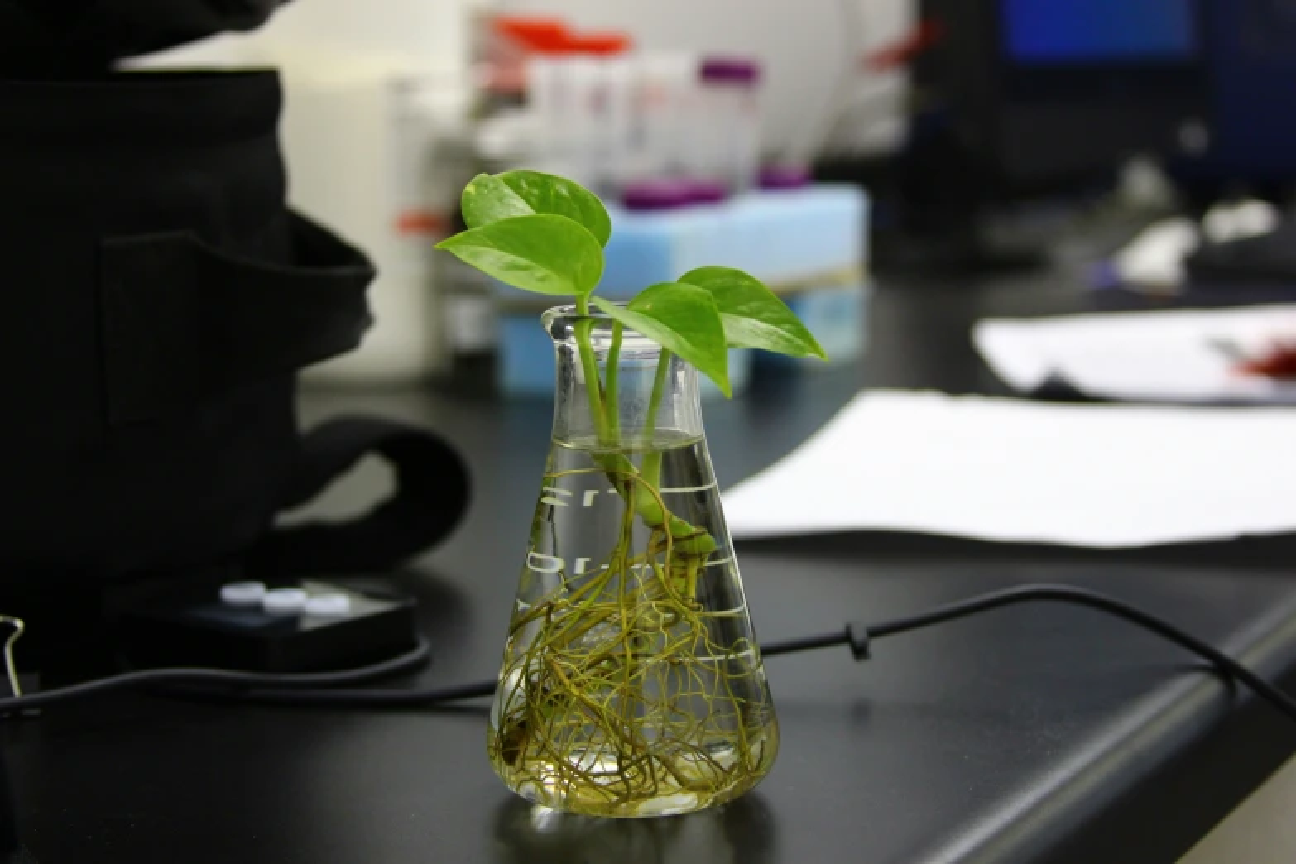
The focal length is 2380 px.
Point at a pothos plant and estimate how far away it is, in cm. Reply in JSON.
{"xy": [631, 578], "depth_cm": 51.9}
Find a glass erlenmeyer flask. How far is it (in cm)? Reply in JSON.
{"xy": [628, 600], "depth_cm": 51.8}
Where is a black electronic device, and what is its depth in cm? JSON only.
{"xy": [270, 628], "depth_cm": 61.1}
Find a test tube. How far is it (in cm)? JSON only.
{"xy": [730, 121], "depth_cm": 118.4}
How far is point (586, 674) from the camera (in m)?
0.516
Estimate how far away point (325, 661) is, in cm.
61.6
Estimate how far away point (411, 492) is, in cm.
75.0
